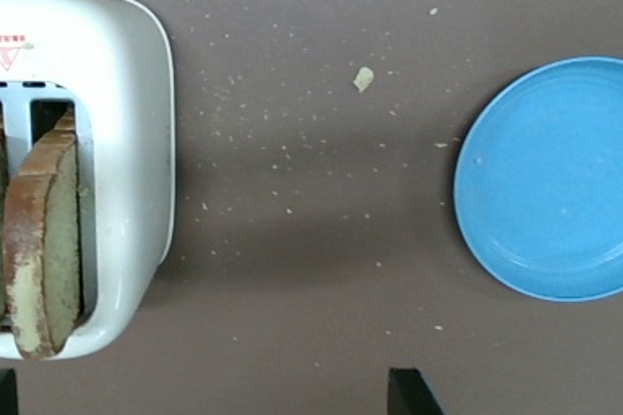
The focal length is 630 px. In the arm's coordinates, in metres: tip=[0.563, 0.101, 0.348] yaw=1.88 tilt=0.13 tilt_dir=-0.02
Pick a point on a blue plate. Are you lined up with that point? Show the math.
Blue plate: at (583, 171)
Where the gripper would land: (248, 129)
Gap right in the image ≈ 0.271 m
Gap up in the image ≈ -0.037 m
Image right, in the arm's axes = (cos(yaw), sin(yaw)) = (cos(1.88), sin(1.88)) = (-0.304, 0.953)
Image up, in the arm's axes = (-sin(yaw), cos(yaw)) = (-0.953, -0.304)
Move = gap right · image right + gap up · image up = 0.271 · (-0.304, 0.953) + (-0.037) · (-0.953, -0.304) = (-0.047, 0.270) m
Goal = tip + move = (0.563, 0.101) + (-0.047, 0.270) = (0.516, 0.371) m
Distance to move = √((-0.047)² + 0.270²) = 0.274 m
Lined up (within 0.02 m)? 0.274 ≥ 0.02, so no
